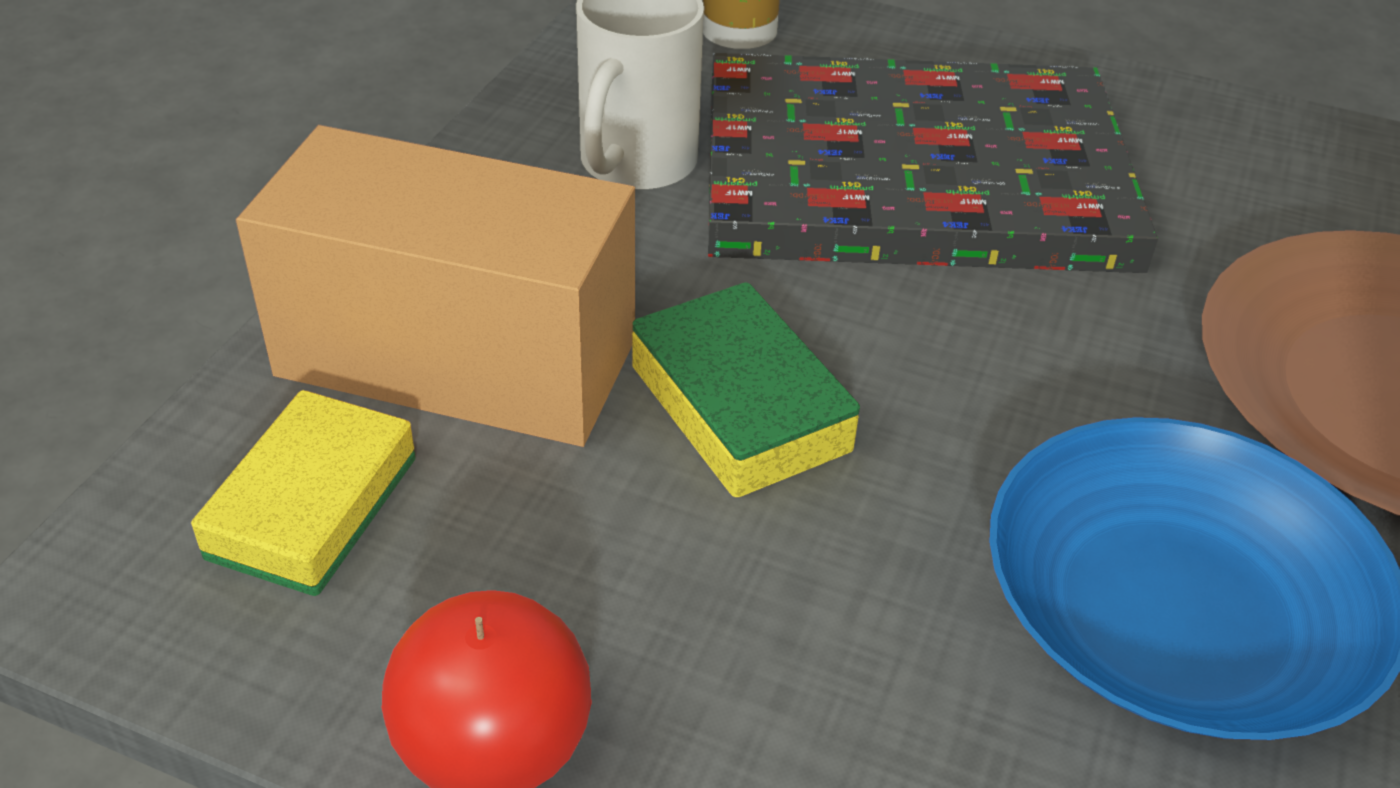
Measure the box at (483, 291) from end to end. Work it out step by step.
Physical size ≈ 18.9 cm
Edges: (242, 245), (632, 321)
Size in the image = sqrt((632 - 242)^2 + (321 - 245)^2) = 397 px
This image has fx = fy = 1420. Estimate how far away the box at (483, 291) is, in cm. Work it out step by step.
Depth = focal length * physical size / size in the image = 1420 * 18.9 / 397 = 67.6 cm
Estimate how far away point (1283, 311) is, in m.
0.768
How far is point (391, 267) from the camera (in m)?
0.642
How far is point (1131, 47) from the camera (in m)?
2.340
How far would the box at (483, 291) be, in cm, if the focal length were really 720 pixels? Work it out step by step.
Depth = focal length * physical size / size in the image = 720 * 18.9 / 397 = 34.3 cm
